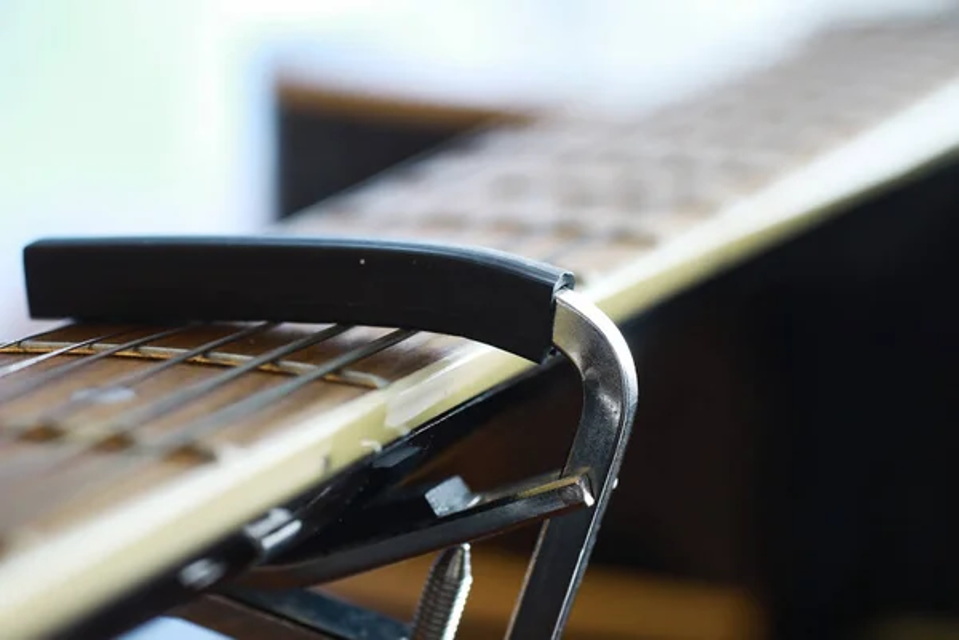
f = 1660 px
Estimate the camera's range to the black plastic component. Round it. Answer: It's about 0.20 meters away.
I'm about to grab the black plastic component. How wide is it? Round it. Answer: I'd say 0.01 meters.
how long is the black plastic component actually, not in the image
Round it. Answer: Around 0.07 meters long.
